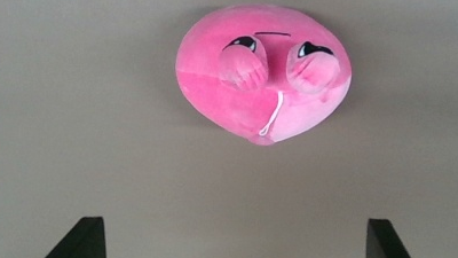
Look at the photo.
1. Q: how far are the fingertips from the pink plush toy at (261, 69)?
22.2 centimeters
